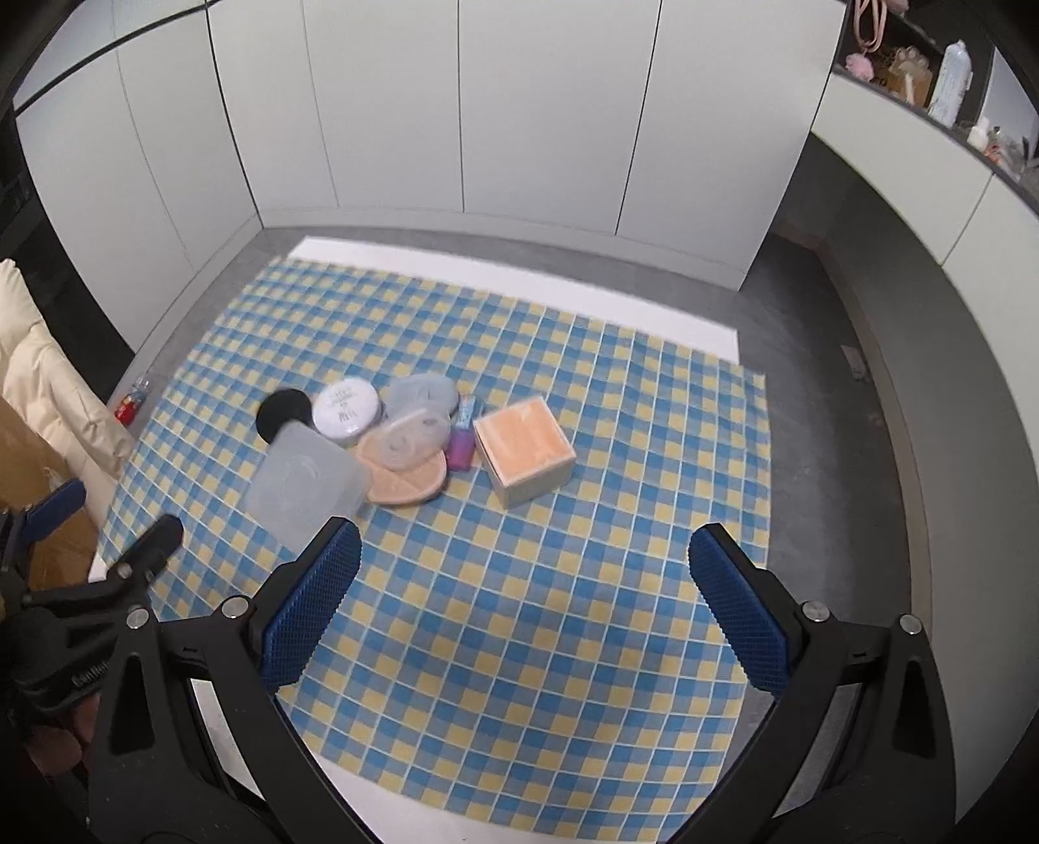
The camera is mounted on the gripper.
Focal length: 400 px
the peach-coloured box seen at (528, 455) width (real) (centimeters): 5.4
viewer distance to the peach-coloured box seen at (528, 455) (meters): 0.245
